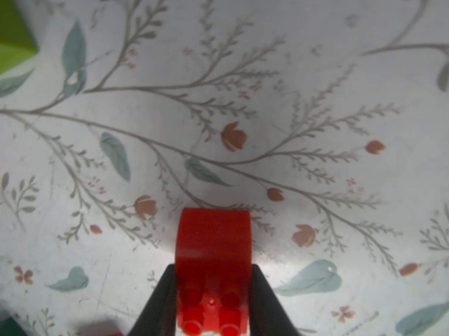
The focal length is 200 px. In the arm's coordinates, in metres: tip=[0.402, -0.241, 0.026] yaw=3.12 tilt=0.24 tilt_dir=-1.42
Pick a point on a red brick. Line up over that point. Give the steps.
Red brick: pixel (213, 244)
Spot straight below the gripper: (210, 274)
Offset right in the picture ≈ 0.002 m
Offset up in the picture ≈ 0.019 m
Picture right, in the arm's axes = (cos(yaw), sin(yaw)) = (cos(3.12), sin(3.12)) = (-1.000, 0.022)
Picture up, in the arm's axes = (-sin(yaw), cos(yaw)) = (-0.022, -1.000)
Move = offset right × picture right + offset up × picture up = 0.002 × (-1.000, 0.022) + 0.019 × (-0.022, -1.000) = (-0.002, -0.019) m
Target = tip + move = (0.402, -0.241) + (-0.002, -0.019) = (0.400, -0.260) m
Distance to move = √((-0.002)² + (-0.019)²) = 0.019 m
Already lined up (within 0.02 m)? 0.019 < 0.02, so yes
